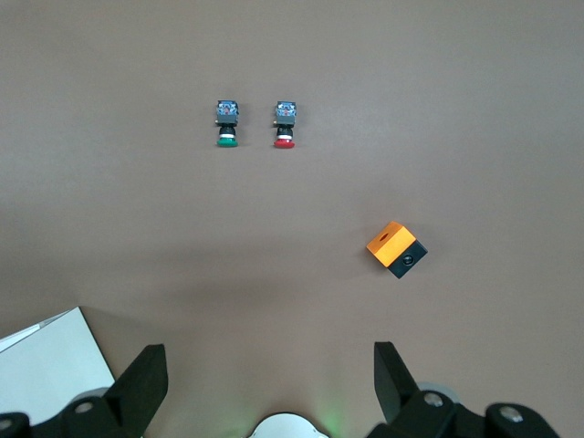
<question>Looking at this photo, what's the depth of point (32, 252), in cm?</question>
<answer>69.6 cm</answer>
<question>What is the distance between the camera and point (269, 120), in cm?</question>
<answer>66.1 cm</answer>
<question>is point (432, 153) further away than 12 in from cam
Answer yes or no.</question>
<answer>yes</answer>
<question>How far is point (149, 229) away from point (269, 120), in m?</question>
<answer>0.315 m</answer>
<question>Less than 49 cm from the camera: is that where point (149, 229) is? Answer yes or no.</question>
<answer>no</answer>
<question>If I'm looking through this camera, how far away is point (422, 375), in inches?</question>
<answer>28.6 in</answer>
